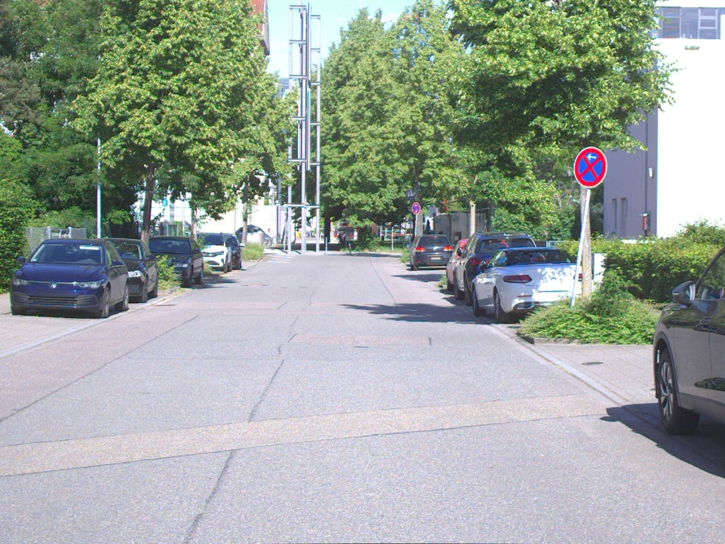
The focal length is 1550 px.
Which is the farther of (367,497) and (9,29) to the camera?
(9,29)

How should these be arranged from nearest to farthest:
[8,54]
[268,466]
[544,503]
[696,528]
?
[696,528]
[544,503]
[268,466]
[8,54]

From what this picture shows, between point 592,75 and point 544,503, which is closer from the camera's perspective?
point 544,503

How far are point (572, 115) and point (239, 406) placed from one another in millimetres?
10998

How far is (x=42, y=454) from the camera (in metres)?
11.1

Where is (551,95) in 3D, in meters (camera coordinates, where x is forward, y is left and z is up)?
(23.63, -2.88, 2.67)

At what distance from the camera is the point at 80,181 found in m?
54.1

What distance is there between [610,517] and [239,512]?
6.88 ft

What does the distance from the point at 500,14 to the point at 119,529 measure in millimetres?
16551

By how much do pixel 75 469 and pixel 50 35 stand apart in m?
49.4

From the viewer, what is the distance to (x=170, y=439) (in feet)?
39.2

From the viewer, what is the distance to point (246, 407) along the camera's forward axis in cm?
1433

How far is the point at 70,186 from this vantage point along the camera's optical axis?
176 feet

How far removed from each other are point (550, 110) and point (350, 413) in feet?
36.5

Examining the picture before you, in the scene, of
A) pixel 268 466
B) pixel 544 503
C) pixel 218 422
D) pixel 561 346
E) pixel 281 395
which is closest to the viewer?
pixel 544 503

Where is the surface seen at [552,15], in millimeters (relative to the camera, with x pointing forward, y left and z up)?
(24459, -3005, 4026)

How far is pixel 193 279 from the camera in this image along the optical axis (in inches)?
1662

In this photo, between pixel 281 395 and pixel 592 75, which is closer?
pixel 281 395

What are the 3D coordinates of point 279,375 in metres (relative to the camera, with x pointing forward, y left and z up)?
(17.47, 0.93, -1.15)

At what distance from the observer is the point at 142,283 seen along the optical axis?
3201 centimetres

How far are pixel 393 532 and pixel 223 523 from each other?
3.05ft

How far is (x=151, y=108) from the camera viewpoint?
127 ft

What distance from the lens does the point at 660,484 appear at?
10047 mm
